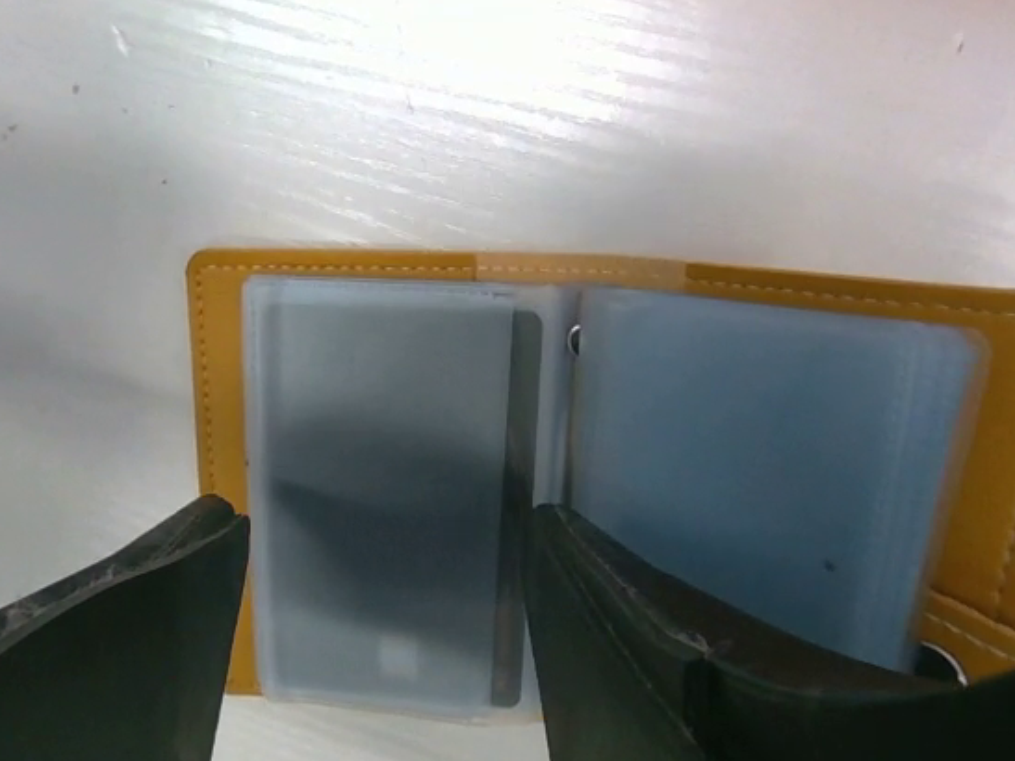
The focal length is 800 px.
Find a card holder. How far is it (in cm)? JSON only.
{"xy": [761, 418], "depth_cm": 12.2}
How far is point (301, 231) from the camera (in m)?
0.165
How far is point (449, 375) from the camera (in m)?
0.157
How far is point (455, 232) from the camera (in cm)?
15.9
